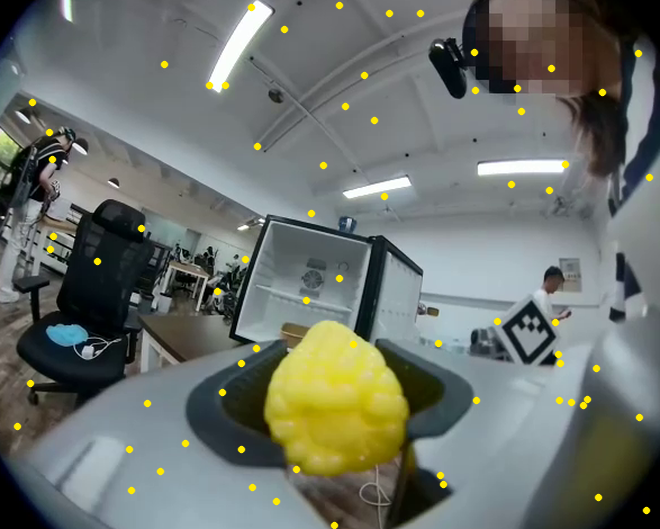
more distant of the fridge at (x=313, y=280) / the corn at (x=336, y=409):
The fridge
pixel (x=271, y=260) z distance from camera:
0.691 m
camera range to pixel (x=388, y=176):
2.903 m
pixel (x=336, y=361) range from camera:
0.092 m
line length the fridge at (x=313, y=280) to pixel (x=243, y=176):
3.009 m
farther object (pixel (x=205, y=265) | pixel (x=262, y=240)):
Pixel (x=205, y=265)
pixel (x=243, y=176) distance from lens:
2.715 m
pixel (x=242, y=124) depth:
2.315 m
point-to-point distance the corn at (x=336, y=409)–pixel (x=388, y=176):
3.515 m
